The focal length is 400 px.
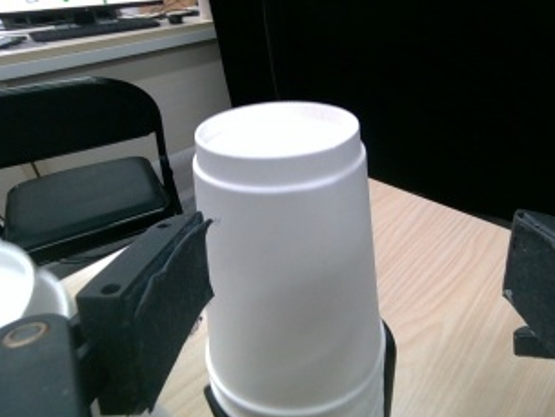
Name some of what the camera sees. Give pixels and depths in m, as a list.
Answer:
- top cup (288, 254): 0.135 m

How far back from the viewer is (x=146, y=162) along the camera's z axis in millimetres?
1292

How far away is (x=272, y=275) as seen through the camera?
139 mm

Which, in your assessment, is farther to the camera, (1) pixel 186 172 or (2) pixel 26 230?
(1) pixel 186 172

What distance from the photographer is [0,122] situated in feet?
2.72

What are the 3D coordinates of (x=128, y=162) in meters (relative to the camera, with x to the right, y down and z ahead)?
(-0.459, -0.142, 1.281)

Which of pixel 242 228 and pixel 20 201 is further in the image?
pixel 20 201

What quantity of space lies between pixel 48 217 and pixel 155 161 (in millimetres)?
654

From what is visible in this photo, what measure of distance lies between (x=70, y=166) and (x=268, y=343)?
1566mm

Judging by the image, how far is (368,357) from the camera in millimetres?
174

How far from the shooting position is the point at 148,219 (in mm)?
1080

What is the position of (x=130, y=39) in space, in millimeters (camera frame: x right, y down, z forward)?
(-521, -604, 1464)

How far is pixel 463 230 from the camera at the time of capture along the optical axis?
48.1 centimetres

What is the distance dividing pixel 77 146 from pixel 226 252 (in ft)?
3.02

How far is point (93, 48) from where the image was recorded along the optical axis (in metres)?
1.41

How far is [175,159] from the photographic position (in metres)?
1.79

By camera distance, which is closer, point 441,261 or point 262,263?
point 262,263

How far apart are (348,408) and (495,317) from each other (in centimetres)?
26.4
